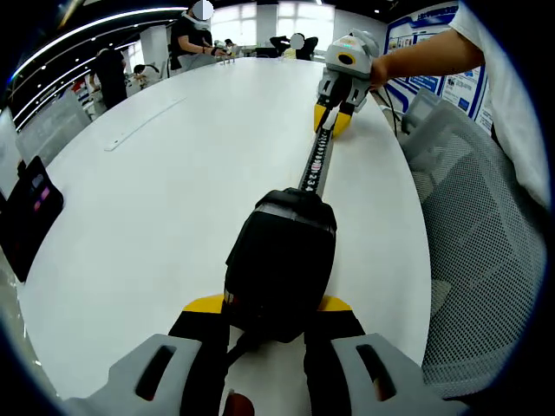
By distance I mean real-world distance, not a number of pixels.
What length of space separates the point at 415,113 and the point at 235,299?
1.500 metres

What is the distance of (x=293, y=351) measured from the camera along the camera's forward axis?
109mm

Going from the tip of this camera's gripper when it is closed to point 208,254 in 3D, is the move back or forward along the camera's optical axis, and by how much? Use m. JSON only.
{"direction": "forward", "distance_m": 0.043}

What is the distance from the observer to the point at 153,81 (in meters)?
2.272

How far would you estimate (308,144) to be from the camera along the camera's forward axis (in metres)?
0.272

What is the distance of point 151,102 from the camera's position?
0.469 meters

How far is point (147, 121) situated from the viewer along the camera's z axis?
353mm

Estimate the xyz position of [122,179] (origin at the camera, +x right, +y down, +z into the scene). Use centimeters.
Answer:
(-23.9, -4.9, 21.8)

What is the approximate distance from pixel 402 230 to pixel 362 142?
186 mm

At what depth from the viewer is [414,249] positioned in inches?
6.48

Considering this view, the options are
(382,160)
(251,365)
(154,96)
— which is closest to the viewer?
(251,365)

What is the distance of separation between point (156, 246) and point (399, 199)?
0.301m

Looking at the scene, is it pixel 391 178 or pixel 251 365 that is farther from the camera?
pixel 391 178

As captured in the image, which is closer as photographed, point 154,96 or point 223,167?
point 223,167

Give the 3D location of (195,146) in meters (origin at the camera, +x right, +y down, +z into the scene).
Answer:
(-0.124, -0.103, 0.264)

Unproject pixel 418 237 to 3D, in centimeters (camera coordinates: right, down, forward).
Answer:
(18.1, 3.3, 17.4)

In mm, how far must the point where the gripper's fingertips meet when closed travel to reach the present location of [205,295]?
64

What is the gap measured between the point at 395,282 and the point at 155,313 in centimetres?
22.8

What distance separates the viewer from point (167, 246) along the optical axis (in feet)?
0.524

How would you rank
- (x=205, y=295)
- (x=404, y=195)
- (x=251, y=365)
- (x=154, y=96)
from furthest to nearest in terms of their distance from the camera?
(x=154, y=96) → (x=404, y=195) → (x=205, y=295) → (x=251, y=365)

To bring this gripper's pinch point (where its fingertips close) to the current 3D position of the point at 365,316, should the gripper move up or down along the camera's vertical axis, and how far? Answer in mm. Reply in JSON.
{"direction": "down", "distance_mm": 34}

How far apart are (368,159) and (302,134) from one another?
119 millimetres

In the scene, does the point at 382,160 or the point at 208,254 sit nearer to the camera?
the point at 208,254

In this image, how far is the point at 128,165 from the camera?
240 millimetres

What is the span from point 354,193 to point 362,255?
3.23 inches

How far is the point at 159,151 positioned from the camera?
26.0 centimetres

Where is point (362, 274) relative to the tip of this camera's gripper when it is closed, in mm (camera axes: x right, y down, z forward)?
(80, 1, 35)
